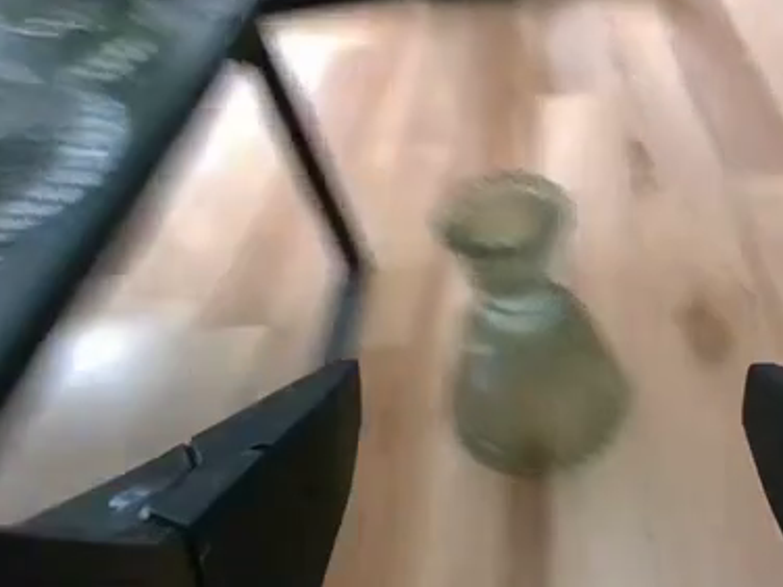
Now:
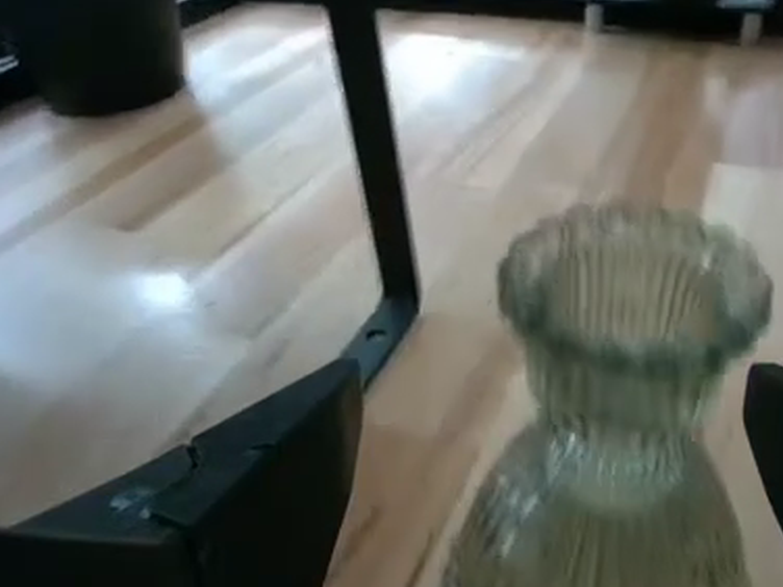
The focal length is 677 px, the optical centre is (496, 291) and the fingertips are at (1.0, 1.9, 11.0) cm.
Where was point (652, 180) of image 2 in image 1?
[501, 121]
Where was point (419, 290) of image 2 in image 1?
[370, 256]
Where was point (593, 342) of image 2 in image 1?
[491, 245]
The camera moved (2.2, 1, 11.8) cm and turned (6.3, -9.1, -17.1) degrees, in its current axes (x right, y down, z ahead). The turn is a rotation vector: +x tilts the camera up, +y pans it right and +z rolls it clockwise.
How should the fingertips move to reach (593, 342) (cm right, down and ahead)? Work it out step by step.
In image 1: (491, 245)
Lens distortion: small, but there's too little parallax to triangulate reliably
Depth by eye: about 13.8 cm
Right of the camera = (x - centre x) * depth / focal length = (593 - 496) * 13.8 / 677 = 2.0 cm
Down from the camera = (y - centre y) * depth / focal length = (342 - 291) * 13.8 / 677 = 1.0 cm
From the fingertips = (right, down, depth) - fingertips = (2.0, 1.0, 13.8) - (1.0, 1.9, 11.0) = (1.0, -0.9, 2.8) cm
Would closing now pinch that exact spot? no
